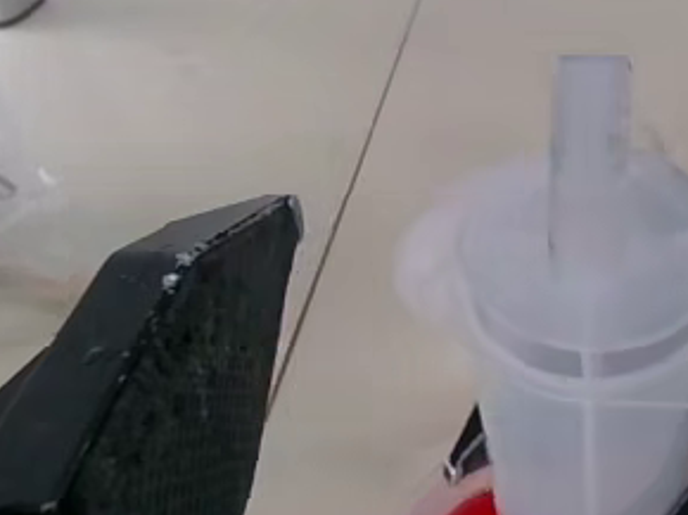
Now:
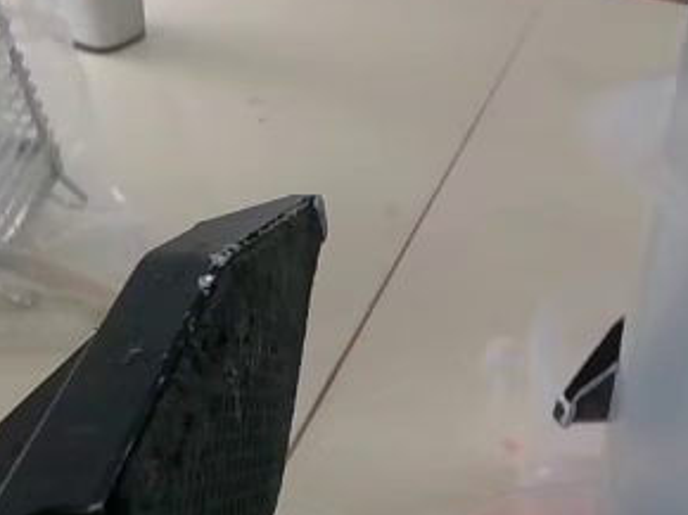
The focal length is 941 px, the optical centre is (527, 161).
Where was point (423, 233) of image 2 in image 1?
[368, 162]
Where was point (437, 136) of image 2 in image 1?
[368, 58]
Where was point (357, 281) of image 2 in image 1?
[308, 223]
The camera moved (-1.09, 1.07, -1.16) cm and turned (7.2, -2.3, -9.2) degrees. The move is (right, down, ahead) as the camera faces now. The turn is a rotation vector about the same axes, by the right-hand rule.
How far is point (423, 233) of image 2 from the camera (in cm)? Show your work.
Same point in image 1: (368, 162)
Lens distortion: small
Without the rotation = (368, 162) rotated by (-7.2, 2.3, 9.2) degrees = (398, 257)
Shift in x = 398 - 423 = -25 px
Pixels from centre = 398 - 527 = -129 px
Depth = (focal length * move right - pixels from centre * move ahead) / shift = (941 * (-1.09) - (-129) * (-1.16)) / (-25) = (-1025.69 - 149.64) / (-25) = -1175.33 / (-25) = 47.0 cm
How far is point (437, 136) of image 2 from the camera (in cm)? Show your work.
Same point in image 1: (368, 58)
Lens distortion: small
Without the rotation = (368, 58) rotated by (-7.2, 2.3, 9.2) degrees = (416, 156)
Shift in x = 416 - 437 = -21 px
Pixels from centre = 416 - 527 = -111 px
Depth = (focal length * move right - pixels from centre * move ahead) / shift = (941 * (-1.09) - (-111) * (-1.16)) / (-21) = (-1025.69 - 128.76) / (-21) = -1154.45 / (-21) = 55.0 cm
